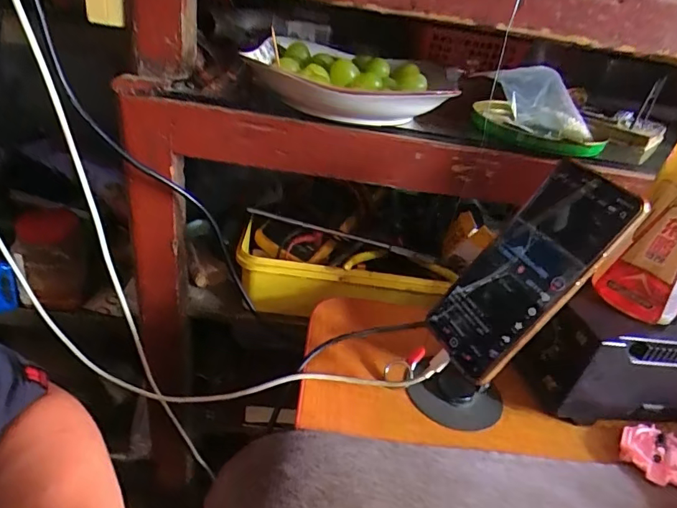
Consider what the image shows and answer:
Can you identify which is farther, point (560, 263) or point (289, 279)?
point (289, 279)

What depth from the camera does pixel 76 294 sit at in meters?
0.656

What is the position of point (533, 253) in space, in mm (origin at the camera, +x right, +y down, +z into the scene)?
(139, 0, 338)

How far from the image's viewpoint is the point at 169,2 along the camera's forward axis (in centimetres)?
37.3

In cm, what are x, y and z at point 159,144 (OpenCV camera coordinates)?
(-15.8, -9.7, 41.9)

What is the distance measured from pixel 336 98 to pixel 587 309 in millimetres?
267

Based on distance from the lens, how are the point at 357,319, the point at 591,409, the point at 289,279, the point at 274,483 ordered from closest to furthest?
the point at 274,483
the point at 591,409
the point at 357,319
the point at 289,279

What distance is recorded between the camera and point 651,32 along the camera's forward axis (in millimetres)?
411

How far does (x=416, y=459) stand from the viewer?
1.100 feet

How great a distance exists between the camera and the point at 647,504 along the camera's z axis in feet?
1.114

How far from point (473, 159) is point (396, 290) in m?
0.172

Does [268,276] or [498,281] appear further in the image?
[268,276]

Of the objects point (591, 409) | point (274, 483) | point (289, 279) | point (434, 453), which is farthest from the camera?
point (289, 279)

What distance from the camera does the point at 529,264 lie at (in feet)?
1.112

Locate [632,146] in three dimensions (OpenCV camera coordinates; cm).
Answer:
(30.4, -11.1, 48.9)

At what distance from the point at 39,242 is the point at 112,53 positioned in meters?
0.332

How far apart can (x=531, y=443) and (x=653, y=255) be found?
17.4 centimetres

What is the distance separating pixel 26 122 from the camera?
2.290ft

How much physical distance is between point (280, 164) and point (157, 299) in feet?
0.686

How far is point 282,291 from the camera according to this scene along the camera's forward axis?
1.745 ft

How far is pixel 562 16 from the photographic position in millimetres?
421

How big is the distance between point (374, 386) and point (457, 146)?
0.747 feet

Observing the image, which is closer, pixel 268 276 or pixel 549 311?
pixel 549 311
